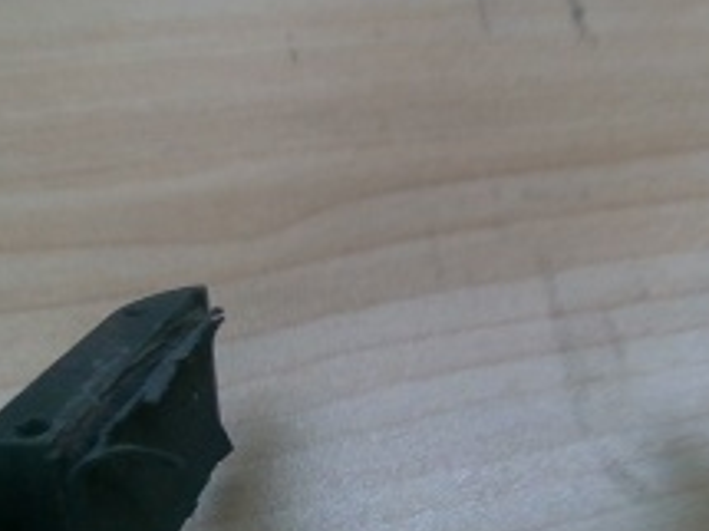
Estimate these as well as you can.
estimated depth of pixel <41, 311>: 0.128 m.
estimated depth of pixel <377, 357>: 0.119 m.
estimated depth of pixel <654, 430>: 0.109 m.
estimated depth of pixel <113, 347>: 0.076 m.
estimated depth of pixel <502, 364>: 0.117 m.
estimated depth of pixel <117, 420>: 0.067 m.
